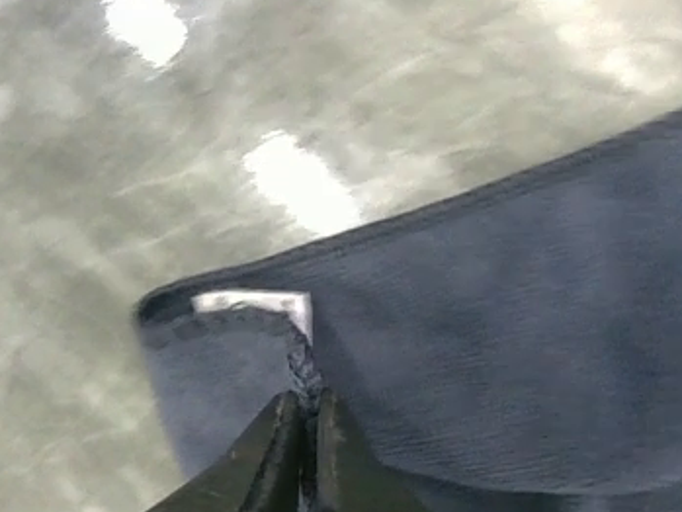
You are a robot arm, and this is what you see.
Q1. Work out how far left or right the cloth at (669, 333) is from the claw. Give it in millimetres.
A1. Approximately 71 millimetres to the right.

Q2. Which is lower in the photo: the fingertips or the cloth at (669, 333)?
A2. In the photo, the fingertips appear lower than the cloth at (669, 333).

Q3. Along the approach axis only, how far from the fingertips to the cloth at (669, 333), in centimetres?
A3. About 1.4 centimetres along the axis.

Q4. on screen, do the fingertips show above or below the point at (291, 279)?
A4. In the picture, the fingertips are below the point at (291, 279).

